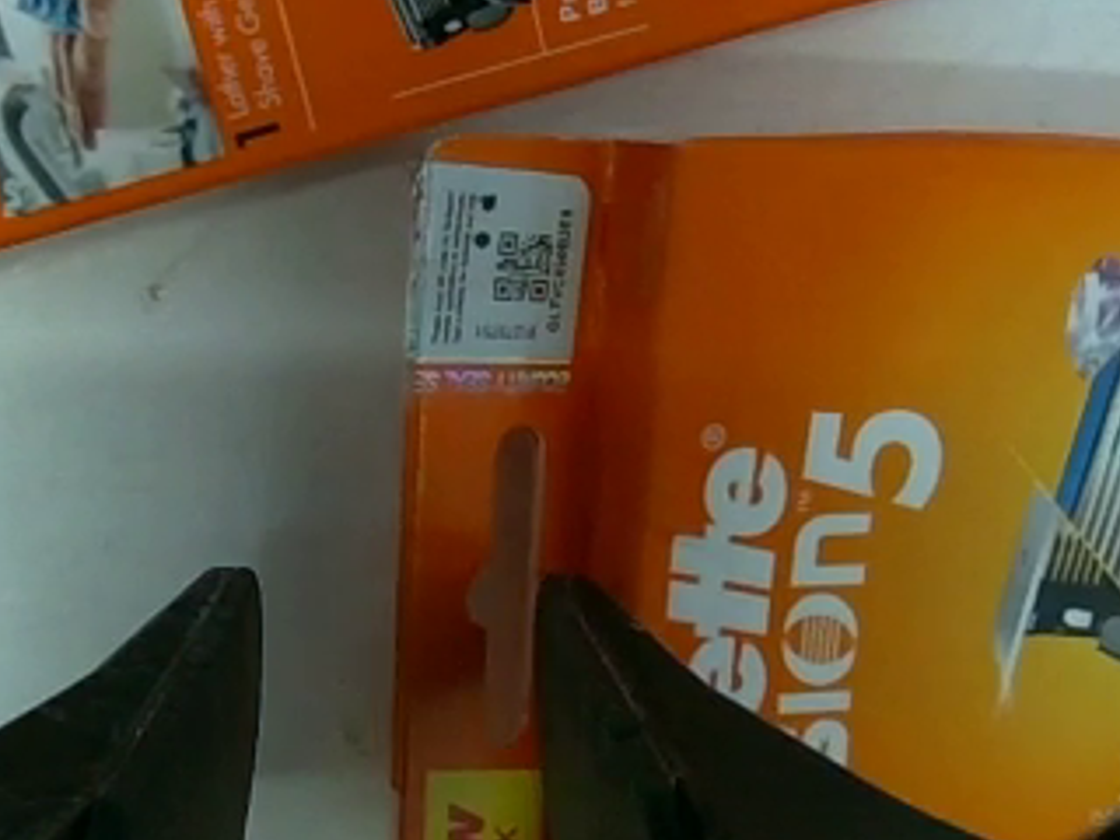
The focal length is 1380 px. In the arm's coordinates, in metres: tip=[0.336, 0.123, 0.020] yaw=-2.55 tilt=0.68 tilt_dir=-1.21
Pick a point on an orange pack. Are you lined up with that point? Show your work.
Orange pack: pixel (1072, 481)
Spot straight below the gripper: (347, 533)
Error right in the image: about 0.080 m
Error up in the image: about 0.009 m
Image right, in the arm's axes = (cos(yaw), sin(yaw)) = (cos(-2.55), sin(-2.55)) = (-0.830, -0.558)
Image up, in the arm's axes = (-sin(yaw), cos(yaw)) = (0.558, -0.830)
Move = error right * image right + error up * image up = 0.080 * (-0.830, -0.558) + 0.009 * (0.558, -0.830) = (-0.061, -0.052) m
Target = tip + move = (0.336, 0.123) + (-0.061, -0.052) = (0.275, 0.071) m
Distance to move = sqrt((-0.061)^2 + (-0.052)^2) = 0.080 m
Lined up (within 0.02 m)? 0.080 >= 0.02, so no
